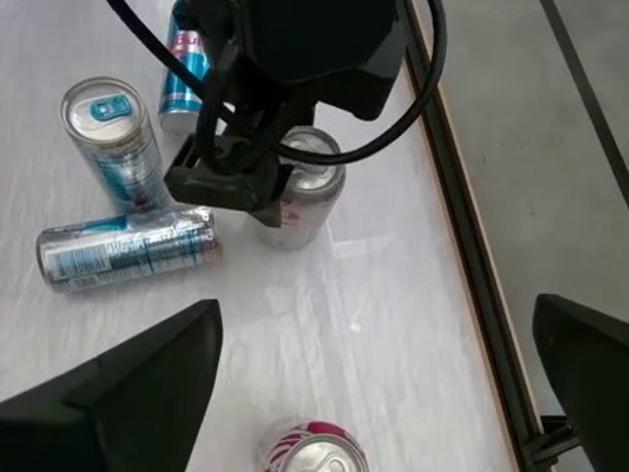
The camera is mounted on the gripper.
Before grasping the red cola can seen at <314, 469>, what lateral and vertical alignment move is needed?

0.023 m left / 0.156 m down

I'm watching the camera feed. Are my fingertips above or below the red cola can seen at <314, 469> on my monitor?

above

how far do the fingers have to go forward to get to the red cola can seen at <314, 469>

0.102 m

